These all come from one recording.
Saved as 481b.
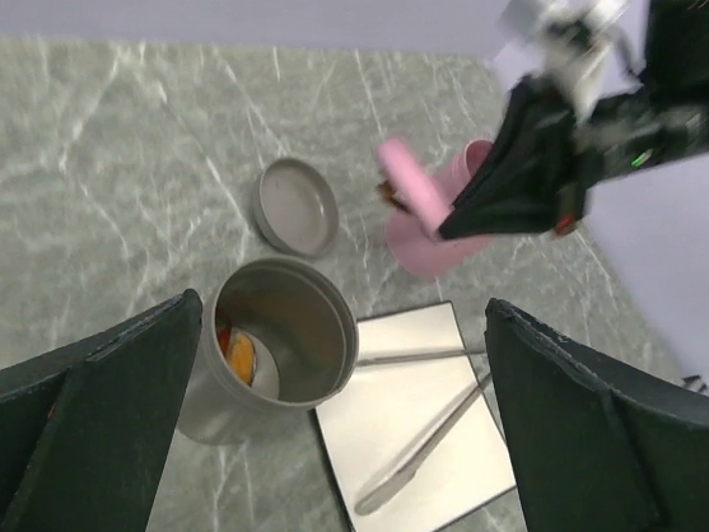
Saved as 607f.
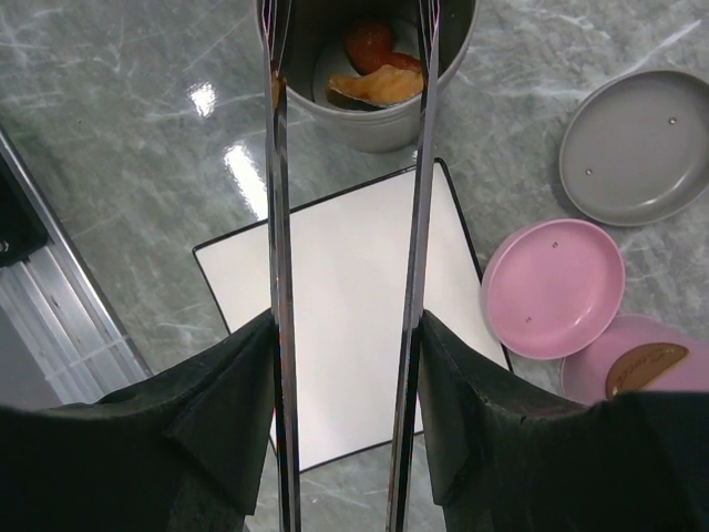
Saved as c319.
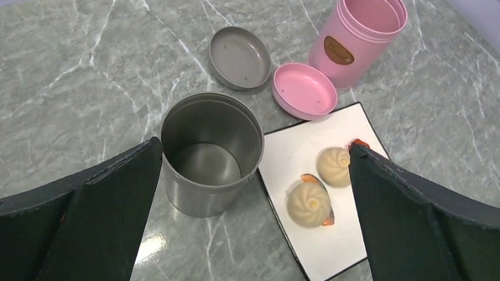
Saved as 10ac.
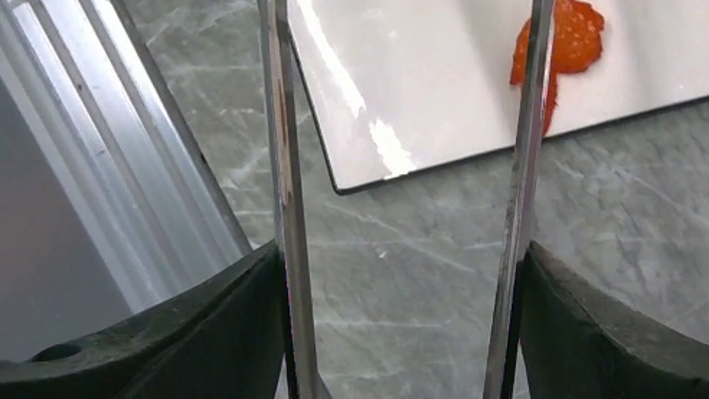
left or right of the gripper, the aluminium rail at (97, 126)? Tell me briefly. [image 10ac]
Left, I think.
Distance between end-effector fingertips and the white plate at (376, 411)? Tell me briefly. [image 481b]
376mm from the fingertips.
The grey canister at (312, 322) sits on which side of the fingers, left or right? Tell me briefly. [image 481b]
left
